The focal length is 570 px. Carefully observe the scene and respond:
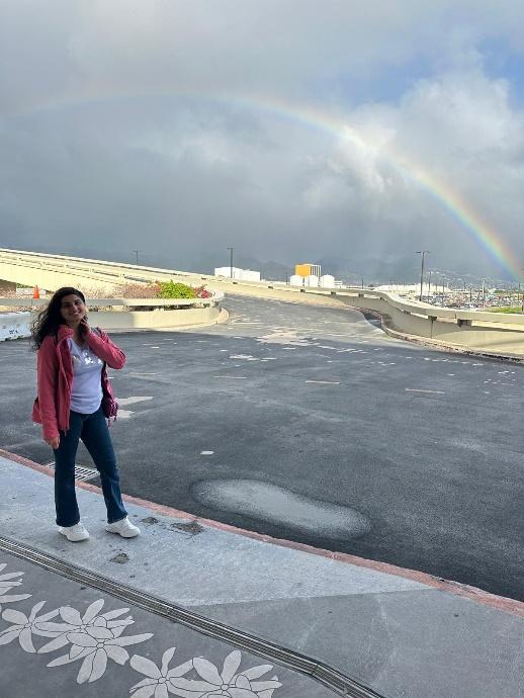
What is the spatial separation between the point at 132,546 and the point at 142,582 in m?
0.54

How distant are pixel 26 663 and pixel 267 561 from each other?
1.73m

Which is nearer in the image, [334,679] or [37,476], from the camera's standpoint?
[334,679]

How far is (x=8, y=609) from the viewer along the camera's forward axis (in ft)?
11.6

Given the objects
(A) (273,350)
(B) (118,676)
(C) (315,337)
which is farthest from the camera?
(C) (315,337)

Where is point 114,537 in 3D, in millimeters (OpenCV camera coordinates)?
(-1171, 1501, 4551)

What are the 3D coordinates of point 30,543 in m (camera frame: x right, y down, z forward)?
(-1.78, 1.50, 4.39)

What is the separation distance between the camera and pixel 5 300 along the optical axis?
998 inches

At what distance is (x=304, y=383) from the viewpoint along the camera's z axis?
12.6 m

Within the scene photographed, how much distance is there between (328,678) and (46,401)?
2.63 metres

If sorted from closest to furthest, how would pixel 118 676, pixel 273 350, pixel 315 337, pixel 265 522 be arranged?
pixel 118 676 < pixel 265 522 < pixel 273 350 < pixel 315 337

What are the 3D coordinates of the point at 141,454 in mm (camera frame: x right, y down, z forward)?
(-1461, 1278, 6914)

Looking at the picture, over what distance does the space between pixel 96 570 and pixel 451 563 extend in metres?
2.65

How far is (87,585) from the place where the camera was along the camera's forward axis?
3.85m

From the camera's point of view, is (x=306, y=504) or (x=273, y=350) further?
(x=273, y=350)

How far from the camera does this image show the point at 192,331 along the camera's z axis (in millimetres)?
25656

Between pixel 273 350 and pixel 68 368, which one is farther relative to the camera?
pixel 273 350

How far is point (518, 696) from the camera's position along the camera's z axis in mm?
2863

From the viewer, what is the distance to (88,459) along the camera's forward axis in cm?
669

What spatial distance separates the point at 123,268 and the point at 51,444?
2825 inches

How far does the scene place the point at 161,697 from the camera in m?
2.83

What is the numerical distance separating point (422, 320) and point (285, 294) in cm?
2982

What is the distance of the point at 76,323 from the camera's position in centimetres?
432
